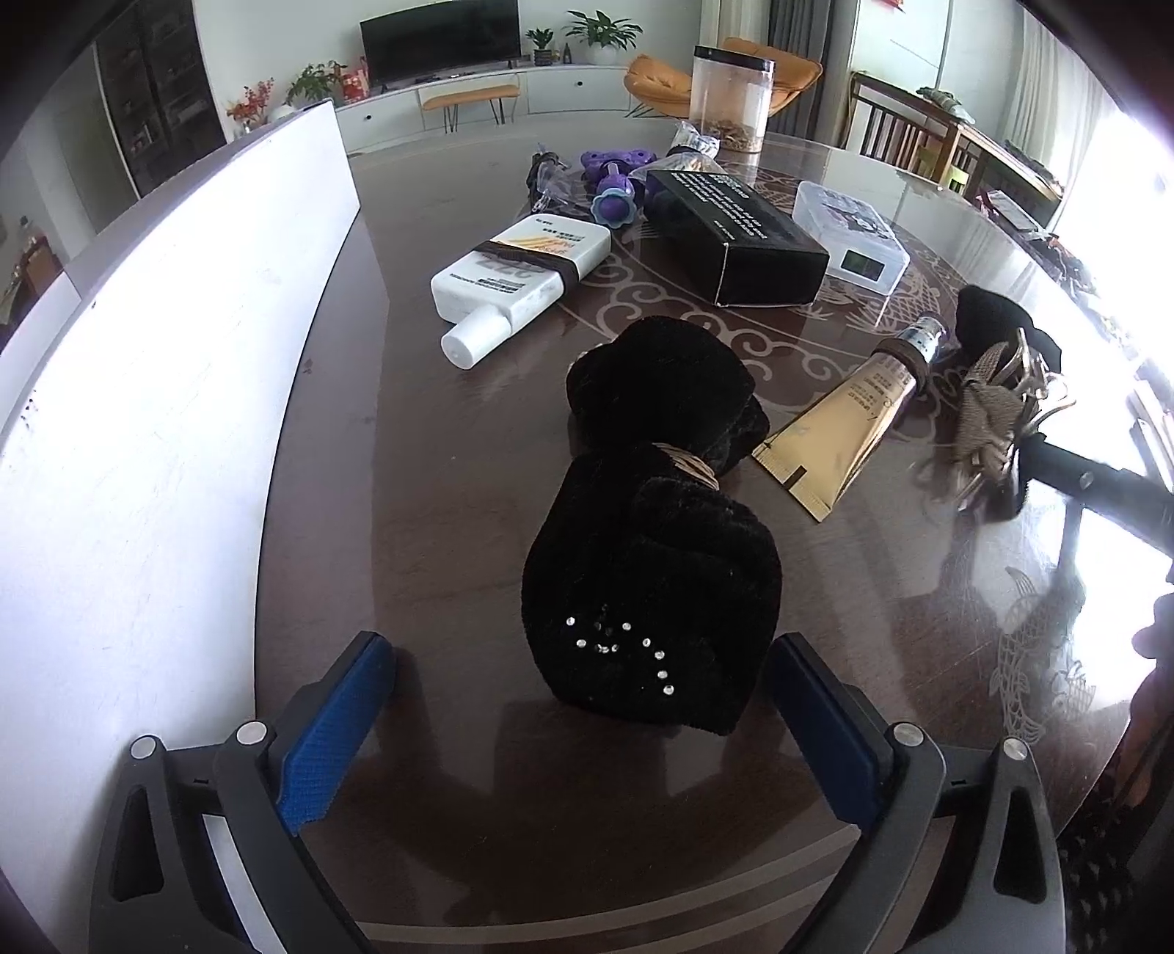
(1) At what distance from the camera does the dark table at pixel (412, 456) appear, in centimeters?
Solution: 14.5
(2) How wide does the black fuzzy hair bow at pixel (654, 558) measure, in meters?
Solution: 0.050
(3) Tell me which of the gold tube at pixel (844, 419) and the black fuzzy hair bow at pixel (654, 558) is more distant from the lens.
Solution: gold tube
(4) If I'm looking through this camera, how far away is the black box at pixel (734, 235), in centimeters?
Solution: 15.6
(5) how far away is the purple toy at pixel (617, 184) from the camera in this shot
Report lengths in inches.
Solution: 8.4
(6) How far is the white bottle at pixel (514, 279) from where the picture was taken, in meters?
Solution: 0.166
